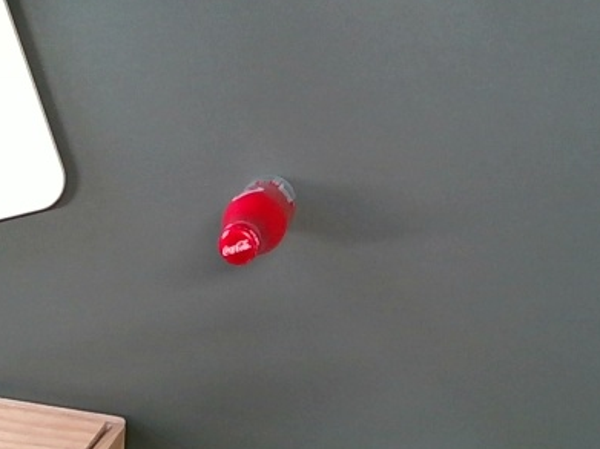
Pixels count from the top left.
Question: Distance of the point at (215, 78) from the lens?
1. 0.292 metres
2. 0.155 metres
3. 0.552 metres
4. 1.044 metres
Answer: 3

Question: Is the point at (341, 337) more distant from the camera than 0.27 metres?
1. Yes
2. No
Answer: 1

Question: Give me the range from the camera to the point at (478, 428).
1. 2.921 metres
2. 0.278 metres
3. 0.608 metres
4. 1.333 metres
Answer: 3

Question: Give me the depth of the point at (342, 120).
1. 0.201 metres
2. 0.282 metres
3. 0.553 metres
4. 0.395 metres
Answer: 3

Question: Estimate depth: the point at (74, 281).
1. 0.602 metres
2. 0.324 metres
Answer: 1

